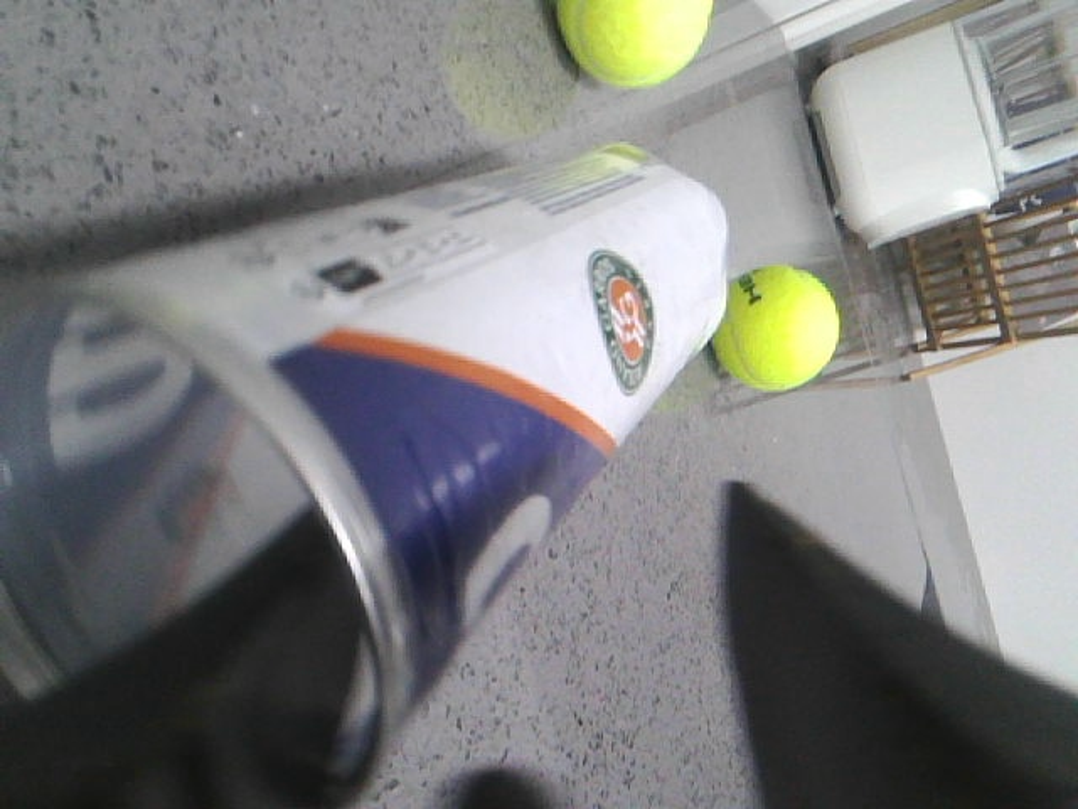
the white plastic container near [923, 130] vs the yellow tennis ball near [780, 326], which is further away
The white plastic container.

